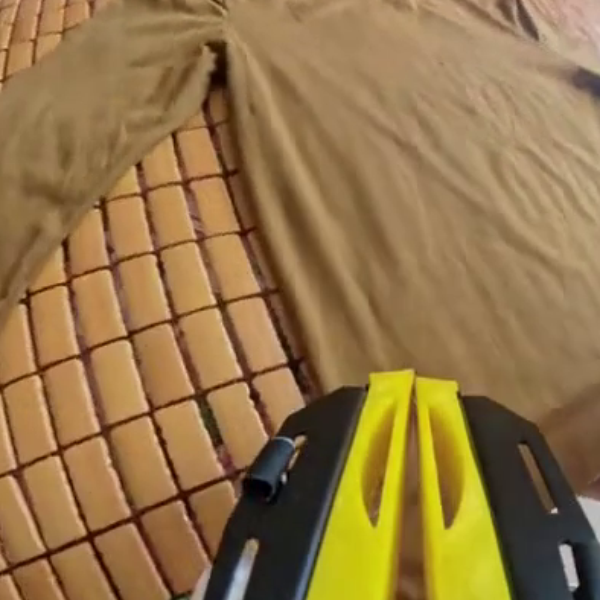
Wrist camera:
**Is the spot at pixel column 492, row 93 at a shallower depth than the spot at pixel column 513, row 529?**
no

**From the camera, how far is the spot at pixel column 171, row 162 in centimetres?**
approx. 23.3 cm

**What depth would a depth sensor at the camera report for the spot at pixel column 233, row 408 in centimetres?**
approx. 18.4 cm

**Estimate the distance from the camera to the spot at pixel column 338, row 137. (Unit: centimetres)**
approx. 25.4 cm

